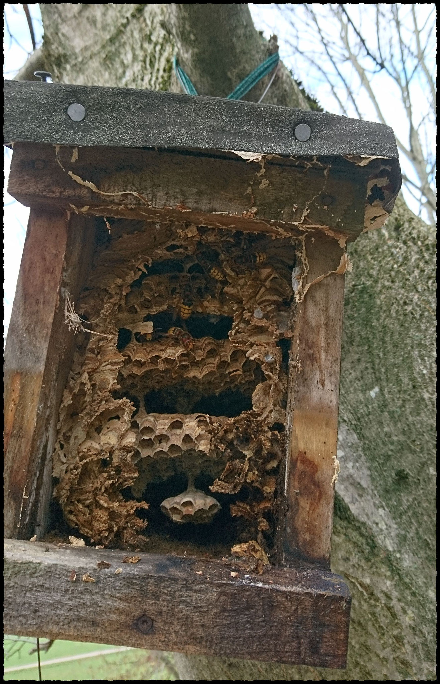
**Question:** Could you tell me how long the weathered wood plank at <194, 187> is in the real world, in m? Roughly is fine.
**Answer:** 0.22

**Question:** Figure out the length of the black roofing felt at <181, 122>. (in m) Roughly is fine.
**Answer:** 0.22

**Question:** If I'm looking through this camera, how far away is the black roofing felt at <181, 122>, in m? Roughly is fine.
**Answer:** 0.41

